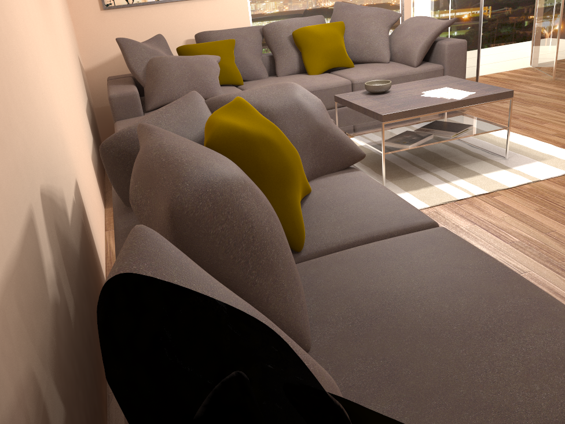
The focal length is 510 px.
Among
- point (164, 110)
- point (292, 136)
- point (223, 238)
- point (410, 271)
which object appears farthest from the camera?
point (292, 136)

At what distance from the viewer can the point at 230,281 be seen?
4.33 ft

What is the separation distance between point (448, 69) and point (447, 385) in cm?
461

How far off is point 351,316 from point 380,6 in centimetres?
567

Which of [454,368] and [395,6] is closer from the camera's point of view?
[454,368]

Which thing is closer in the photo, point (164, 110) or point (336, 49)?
point (164, 110)

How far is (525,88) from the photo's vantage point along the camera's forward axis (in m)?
6.23

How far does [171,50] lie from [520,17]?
7815mm

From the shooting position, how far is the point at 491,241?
9.82ft

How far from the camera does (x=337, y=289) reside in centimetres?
168

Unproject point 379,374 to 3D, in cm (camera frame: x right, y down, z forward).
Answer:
(25, 41, 131)

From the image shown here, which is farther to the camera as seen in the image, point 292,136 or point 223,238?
point 292,136

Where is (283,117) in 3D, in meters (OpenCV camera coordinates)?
(0.01, -0.47, 2.57)

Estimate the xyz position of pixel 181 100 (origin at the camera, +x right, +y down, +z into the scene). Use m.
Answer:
(-0.46, -0.51, 2.36)

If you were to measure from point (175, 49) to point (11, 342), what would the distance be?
5151mm

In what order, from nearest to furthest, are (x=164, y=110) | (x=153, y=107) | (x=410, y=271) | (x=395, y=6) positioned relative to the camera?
(x=410, y=271), (x=164, y=110), (x=153, y=107), (x=395, y=6)

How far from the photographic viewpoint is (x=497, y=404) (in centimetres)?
119

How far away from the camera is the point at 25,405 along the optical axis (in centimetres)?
108

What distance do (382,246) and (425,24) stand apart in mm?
4079

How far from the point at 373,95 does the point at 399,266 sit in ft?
8.96

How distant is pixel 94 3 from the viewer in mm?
5329

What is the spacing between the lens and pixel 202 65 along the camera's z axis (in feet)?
15.3

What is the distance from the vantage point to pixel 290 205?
6.50 ft
